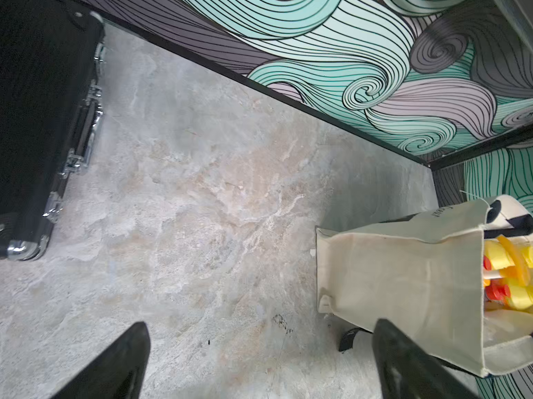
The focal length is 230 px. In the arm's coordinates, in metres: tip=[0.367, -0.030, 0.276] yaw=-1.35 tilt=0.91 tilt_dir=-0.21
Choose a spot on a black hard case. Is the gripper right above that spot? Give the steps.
Black hard case: at (5, 110)
Going straight down, the gripper lands at: (167, 296)
Error right in the picture: about -0.187 m
Error up in the picture: about 0.172 m
Picture right, in the arm's axes = (cos(yaw), sin(yaw)) = (cos(-1.35), sin(-1.35)) = (0.219, -0.976)
Picture up, in the arm's axes = (-sin(yaw), cos(yaw)) = (0.976, 0.219)
Move = error right * picture right + error up * picture up = -0.187 * (0.219, -0.976) + 0.172 * (0.976, 0.219) = (0.127, 0.220) m
New position = tip + move = (0.367, -0.030) + (0.127, 0.220) = (0.494, 0.190) m
Length of the move = sqrt(0.127^2 + 0.220^2) = 0.254 m
Lined up (within 0.02 m)? 0.254 >= 0.02, so no
